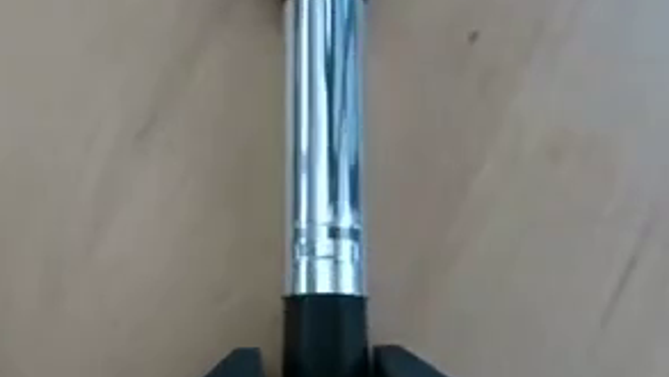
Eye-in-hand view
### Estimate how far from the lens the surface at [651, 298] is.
3.9 inches

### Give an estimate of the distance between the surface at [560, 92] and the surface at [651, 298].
1.2 inches

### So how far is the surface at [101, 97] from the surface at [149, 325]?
1.3 inches

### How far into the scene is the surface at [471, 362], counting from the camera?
3.8 inches

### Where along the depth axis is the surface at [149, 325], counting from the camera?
3.6 inches

